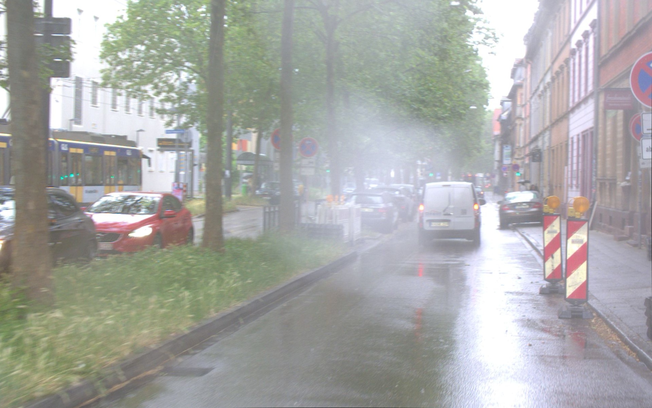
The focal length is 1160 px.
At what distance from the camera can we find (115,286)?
43.9 ft

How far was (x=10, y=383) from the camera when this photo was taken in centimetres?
731

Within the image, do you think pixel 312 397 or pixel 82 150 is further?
pixel 82 150

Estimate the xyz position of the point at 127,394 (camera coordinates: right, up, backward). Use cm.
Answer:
(-150, -148, -892)

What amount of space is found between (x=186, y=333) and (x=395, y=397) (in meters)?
3.17

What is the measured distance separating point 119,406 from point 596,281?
749 centimetres

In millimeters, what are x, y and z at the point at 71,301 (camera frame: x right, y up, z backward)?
(-2466, -989, -11390)

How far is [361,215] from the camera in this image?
1286 inches

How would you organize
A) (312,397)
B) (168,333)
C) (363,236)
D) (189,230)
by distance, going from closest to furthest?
(312,397)
(168,333)
(189,230)
(363,236)

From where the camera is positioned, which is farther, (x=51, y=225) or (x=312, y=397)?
(x=51, y=225)

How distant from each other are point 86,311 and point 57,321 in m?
1.19

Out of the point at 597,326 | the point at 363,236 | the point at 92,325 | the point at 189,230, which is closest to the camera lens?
the point at 92,325

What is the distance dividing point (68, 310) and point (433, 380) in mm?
3674

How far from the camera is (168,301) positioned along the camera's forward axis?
11.8 metres

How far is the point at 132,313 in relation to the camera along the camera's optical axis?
10875 mm

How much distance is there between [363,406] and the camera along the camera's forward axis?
8.54 m

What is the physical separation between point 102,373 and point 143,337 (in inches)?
52.4

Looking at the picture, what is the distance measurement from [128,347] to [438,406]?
2846 mm

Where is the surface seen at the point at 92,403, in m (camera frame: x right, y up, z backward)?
(-1.67, -1.46, -8.41)

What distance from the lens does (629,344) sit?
12441 millimetres

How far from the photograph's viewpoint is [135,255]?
17685 millimetres

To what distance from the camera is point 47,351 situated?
8.73m

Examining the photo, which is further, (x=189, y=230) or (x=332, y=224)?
(x=332, y=224)
